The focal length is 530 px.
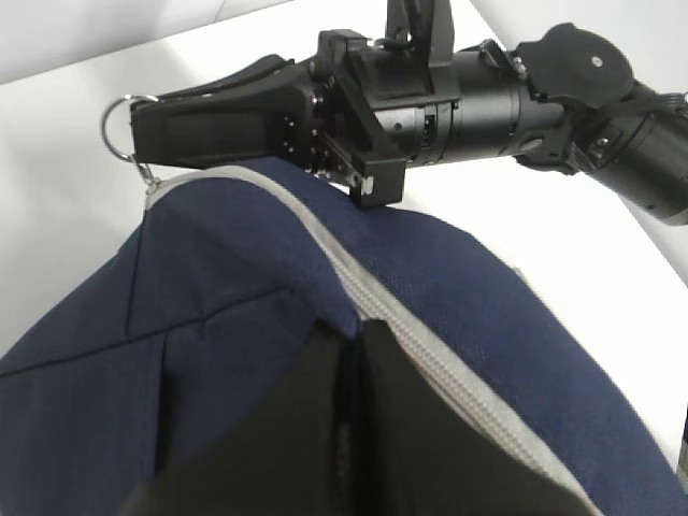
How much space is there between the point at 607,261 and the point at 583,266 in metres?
0.06

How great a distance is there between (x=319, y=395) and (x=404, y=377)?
0.052ft

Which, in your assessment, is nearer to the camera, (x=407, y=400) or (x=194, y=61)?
(x=407, y=400)

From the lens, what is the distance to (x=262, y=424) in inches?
2.94

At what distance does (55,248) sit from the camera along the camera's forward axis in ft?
0.97

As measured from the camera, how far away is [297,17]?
1.654ft

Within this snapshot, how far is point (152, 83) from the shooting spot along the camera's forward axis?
1.249 ft

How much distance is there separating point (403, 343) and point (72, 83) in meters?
0.32

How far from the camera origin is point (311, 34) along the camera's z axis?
505 millimetres

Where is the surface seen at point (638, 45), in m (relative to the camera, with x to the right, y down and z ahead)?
(0.359, -0.238, 0.652)

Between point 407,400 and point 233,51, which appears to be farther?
point 233,51

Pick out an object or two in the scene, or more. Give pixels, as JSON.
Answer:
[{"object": "ring", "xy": [116, 131]}]

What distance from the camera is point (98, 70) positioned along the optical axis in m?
0.36

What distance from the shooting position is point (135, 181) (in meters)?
0.34

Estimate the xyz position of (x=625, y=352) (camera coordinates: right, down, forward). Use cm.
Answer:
(29.7, 11.8, 56.4)

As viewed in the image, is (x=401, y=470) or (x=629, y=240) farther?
(x=629, y=240)

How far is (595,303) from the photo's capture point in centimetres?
57.1

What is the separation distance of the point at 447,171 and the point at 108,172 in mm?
317
